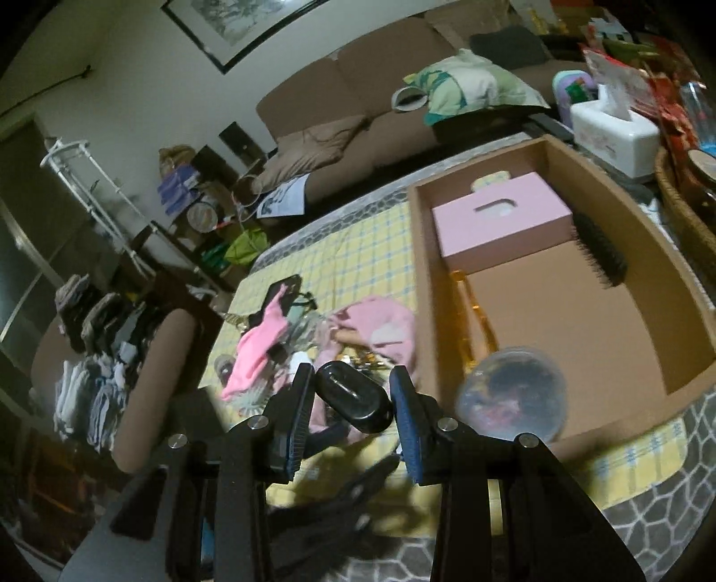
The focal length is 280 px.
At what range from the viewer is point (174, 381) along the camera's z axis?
2.699 ft

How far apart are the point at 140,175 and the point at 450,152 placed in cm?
198.9

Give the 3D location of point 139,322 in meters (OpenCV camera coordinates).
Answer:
(-0.861, 0.095, 0.880)

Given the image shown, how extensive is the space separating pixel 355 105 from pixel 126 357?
1.670 meters

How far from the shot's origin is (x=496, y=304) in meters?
0.279

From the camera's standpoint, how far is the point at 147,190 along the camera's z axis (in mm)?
1466

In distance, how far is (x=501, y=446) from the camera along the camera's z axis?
2.63 inches

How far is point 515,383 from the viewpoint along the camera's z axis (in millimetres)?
167

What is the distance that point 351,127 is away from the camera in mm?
1142

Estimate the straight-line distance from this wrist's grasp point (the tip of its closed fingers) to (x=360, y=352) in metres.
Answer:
0.208

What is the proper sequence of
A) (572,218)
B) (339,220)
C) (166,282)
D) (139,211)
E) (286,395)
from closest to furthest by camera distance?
(286,395), (572,218), (339,220), (166,282), (139,211)

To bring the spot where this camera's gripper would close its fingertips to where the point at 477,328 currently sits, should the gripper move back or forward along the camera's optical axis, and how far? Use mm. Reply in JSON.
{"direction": "forward", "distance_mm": 149}

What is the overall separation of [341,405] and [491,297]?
24.6cm

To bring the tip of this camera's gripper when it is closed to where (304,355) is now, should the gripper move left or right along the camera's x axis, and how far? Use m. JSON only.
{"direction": "left", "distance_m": 0.066}

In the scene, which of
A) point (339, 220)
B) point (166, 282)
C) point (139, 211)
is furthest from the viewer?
point (139, 211)

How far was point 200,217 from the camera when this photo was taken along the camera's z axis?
1522mm

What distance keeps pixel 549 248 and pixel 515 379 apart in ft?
0.652

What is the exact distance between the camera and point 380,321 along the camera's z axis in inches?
12.73

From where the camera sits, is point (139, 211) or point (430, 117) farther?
point (139, 211)

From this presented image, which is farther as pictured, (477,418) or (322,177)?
(322,177)

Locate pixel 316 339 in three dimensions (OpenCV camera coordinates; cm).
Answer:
(-4.9, 5.6, 38.4)

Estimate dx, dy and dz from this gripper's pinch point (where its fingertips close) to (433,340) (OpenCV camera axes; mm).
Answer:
(61, -5, 69)

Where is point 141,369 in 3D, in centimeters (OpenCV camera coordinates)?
(-78.5, 26.4, 79.3)

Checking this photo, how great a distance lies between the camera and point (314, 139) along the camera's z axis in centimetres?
112.8

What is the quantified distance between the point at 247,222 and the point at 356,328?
1.185 metres

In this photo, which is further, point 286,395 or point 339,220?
point 339,220

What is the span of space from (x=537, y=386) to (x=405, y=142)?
994 mm
